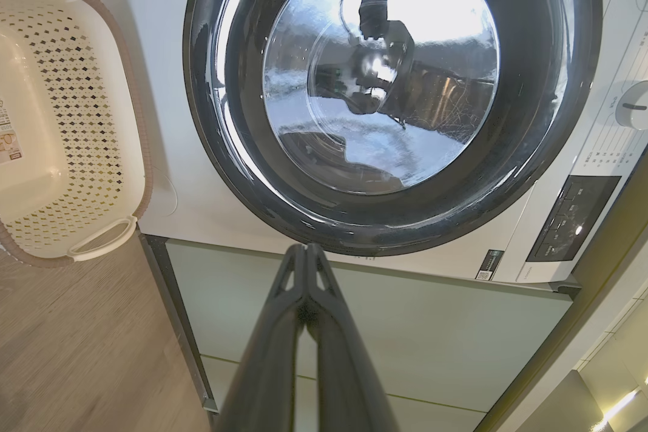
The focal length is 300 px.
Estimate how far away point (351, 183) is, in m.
0.462
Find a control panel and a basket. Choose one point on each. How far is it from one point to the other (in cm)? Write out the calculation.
Control panel: at (571, 215), depth ≈ 42.3 cm
Basket: at (70, 121), depth ≈ 42.9 cm
Offset across the image ≈ 74.6 cm
Depth offset = 42.9 − 42.3 = 0.6 cm
Distance = √(offset across the image² + depth offset²) = √(74.6² + 0.6²) = 74.6 cm
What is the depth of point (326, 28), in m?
0.380
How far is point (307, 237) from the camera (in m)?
0.483
